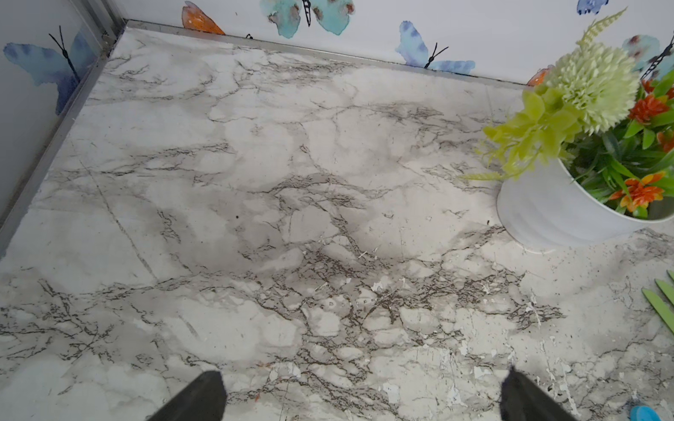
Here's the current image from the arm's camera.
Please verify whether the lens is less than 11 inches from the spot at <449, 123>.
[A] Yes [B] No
B
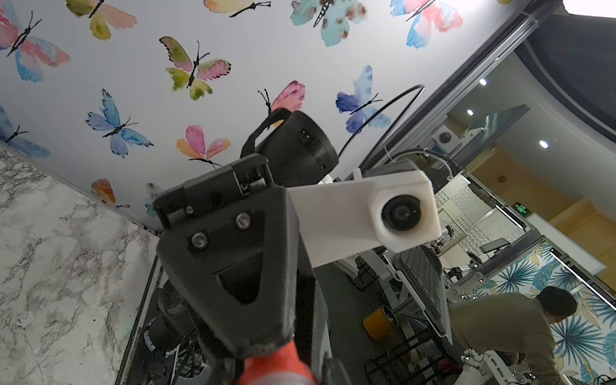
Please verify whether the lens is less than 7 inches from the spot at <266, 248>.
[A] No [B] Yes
B
